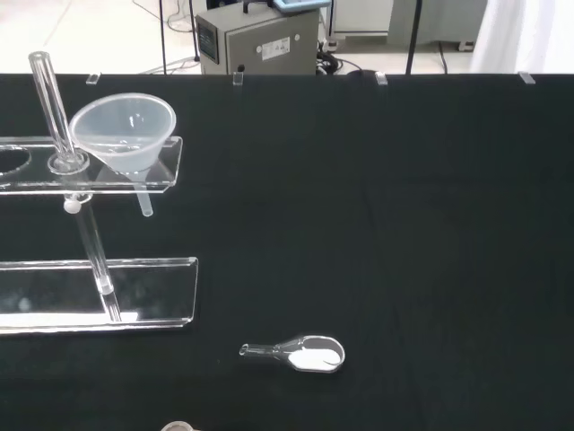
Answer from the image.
* **the powder scoop located at (300, 353) camera distance (mm):** 556
* **depth to the upright rod located at (50, 105) (mm):** 462
* **the point at (172, 220) distance from lens (mm):** 717
* **depth at the point at (250, 107) (mm):** 940
* **the point at (542, 268) camera range (mm):** 673
* **the point at (440, 274) depth estimate (mm):** 659
* **the point at (500, 313) vs the point at (138, 45) closest:** point at (500, 313)
* **depth of the point at (228, 141) (mm):** 860
